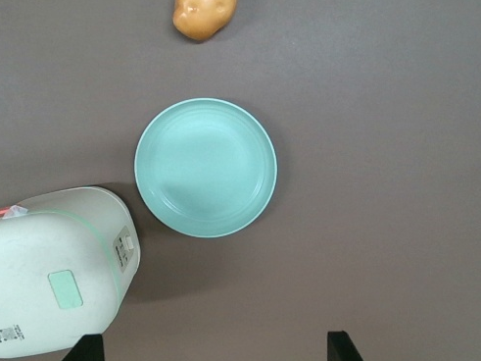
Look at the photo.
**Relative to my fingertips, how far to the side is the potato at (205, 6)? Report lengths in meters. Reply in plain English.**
The TCP must translate sideways to align with the potato at (205, 6), by 0.038 m left.

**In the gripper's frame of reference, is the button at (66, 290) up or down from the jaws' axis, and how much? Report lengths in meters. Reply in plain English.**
The up/down move of the end effector in its own frame that lines it up with the button at (66, 290) is 0.076 m down.

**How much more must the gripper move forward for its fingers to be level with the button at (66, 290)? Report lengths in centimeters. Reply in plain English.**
Projected onto the approach axis, the distance from the fingertips to the button at (66, 290) comes to 23.7 cm.

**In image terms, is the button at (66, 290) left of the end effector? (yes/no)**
yes

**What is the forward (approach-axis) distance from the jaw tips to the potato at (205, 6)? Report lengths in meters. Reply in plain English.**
The forward distance from the fingertips along the gripper's axis to the potato at (205, 6) is 0.327 m.

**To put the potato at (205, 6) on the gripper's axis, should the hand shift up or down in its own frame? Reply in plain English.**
In the tool frame, pointing straight at the potato at (205, 6) requires the gripper to move up.

